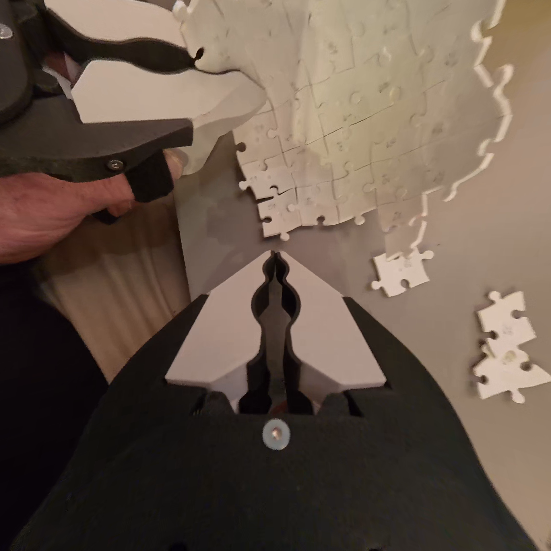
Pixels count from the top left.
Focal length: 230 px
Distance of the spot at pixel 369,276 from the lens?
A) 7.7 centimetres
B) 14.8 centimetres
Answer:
B
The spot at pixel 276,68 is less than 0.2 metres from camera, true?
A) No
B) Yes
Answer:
B
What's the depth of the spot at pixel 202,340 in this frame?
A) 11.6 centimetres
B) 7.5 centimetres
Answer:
B
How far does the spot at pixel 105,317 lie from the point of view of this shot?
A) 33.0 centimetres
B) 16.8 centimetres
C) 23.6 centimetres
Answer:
B
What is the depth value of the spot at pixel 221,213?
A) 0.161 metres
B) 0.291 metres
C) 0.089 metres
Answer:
A
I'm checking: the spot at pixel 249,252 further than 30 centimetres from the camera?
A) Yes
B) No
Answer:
B
